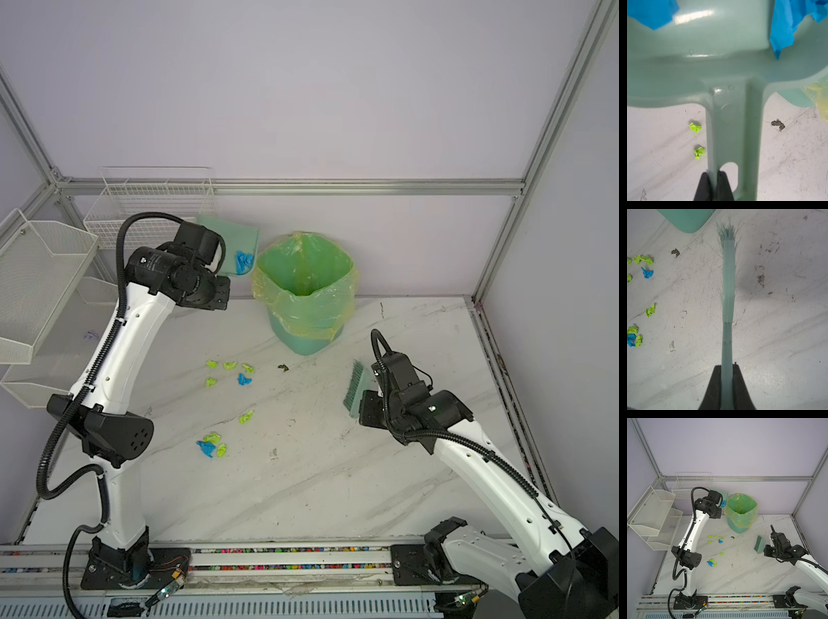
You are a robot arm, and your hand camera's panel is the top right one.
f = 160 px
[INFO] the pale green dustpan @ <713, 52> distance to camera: 8.6 cm.
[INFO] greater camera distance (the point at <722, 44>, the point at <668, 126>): The point at <668, 126>.
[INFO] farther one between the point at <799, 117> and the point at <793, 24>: The point at <799, 117>.
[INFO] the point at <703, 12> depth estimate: 7.8 cm.
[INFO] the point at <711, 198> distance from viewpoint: 8.2 cm.
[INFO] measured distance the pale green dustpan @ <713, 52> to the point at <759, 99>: 3.5 cm.
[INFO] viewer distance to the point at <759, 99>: 7.6 cm.
